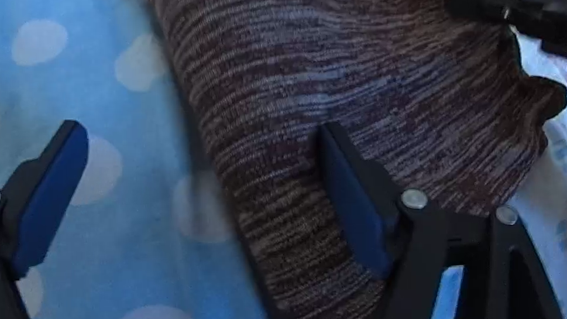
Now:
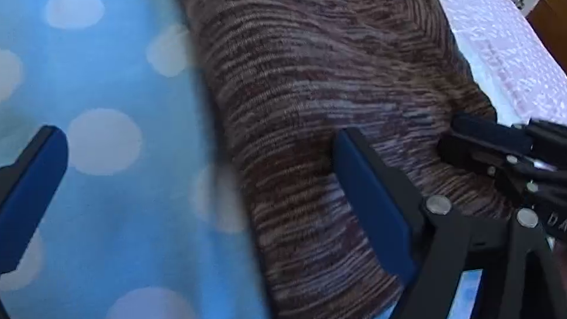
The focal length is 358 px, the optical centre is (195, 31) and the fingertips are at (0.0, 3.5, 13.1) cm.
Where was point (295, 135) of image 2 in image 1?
[265, 140]
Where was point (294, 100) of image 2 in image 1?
[262, 101]
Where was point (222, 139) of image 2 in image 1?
[198, 146]
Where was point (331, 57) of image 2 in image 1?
[313, 36]
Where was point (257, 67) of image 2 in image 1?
[221, 66]
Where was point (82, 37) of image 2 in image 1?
[50, 69]
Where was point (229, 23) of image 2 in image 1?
[191, 19]
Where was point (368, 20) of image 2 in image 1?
out of view
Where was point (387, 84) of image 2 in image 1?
[379, 54]
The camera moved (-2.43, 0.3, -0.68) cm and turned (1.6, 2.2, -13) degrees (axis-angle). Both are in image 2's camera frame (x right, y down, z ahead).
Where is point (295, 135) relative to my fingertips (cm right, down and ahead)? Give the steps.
In image 1: (265, 140)
Lens distortion: small
With the camera's turn undone = (265, 140) rotated by (-1.6, -2.2, 13) degrees = (224, 162)
Disparity in x = 224 - 295 = -71 px
Pixels from centre = 224 - 195 = 29 px
Depth = (focal length · move right - pixels from centre · move ahead) / disparity = (358 · (-2.43) - 29 · (-0.68)) / (-71) = (-869.94 - (-19.72)) / (-71) = -850.22 / (-71) = 12.0 cm
Right of the camera ≈ 3.6 cm
Down from the camera ≈ 3.7 cm
From the fingertips = (right, down, depth) - fingertips = (3.6, 3.7, 12.0) - (0.0, 3.5, 13.1) = (3.6, 0.2, -1.1) cm
Would closing now pinch that exact spot? maybe
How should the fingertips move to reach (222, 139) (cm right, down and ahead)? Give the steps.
In image 1: (198, 146)
Lens distortion: small
With the camera's turn undone = (198, 146) rotated by (-1.6, -2.2, 13) degrees = (157, 153)
Disparity in x = 157 - 222 = -65 px
Pixels from centre = 157 - 195 = -38 px
Depth = (focal length · move right - pixels from centre · move ahead) / disparity = (358 · (-2.43) - (-38) · (-0.68)) / (-65) = (-869.94 - 25.84) / (-65) = -895.78 / (-65) = 13.8 cm
Right of the camera = (x - centre x) · depth / focal length = (222 - 195) · 13.8 / 358 = 1.0 cm
Down from the camera = (y - centre y) · depth / focal length = (139 - 31) · 13.8 / 358 = 4.2 cm
From the fingertips = (right, down, depth) - fingertips = (1.0, 4.2, 13.8) - (0.0, 3.5, 13.1) = (1.0, 0.7, 0.7) cm
Would closing now pinch that exact spot? yes
